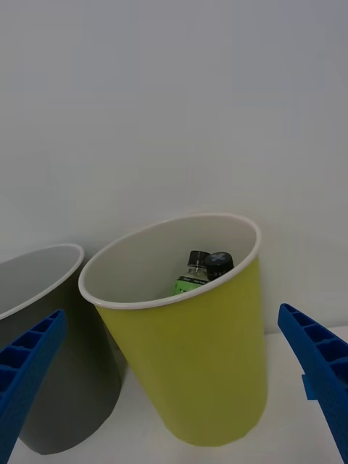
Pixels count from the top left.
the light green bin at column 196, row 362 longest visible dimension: 280mm.
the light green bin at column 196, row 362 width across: 162mm.
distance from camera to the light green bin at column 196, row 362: 269mm.
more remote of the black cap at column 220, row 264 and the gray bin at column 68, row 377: The gray bin.
